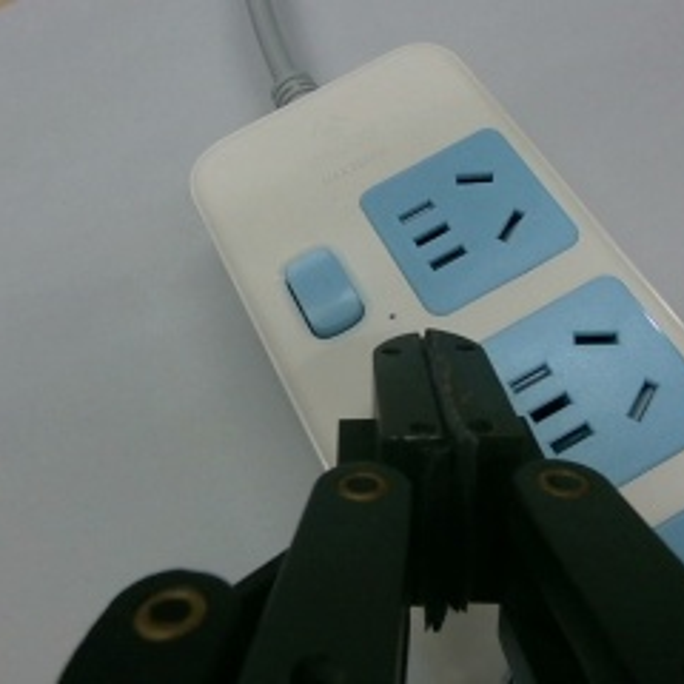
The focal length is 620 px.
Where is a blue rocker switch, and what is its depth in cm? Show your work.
Position in the image: (329, 306)
Edges: (300, 304), (348, 279)
Size in pixels = √((348 - 300)² + (304 - 279)²) = 54 px
Physical size ≈ 1.1 cm
Depth = focal length · physical size / size in pixels = 620 · 1.1 / 54 = 12.6 cm
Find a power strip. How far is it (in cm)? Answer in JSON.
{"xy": [400, 223], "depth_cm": 12.8}
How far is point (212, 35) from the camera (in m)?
0.20
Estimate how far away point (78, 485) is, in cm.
14.9
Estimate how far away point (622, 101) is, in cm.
17.1
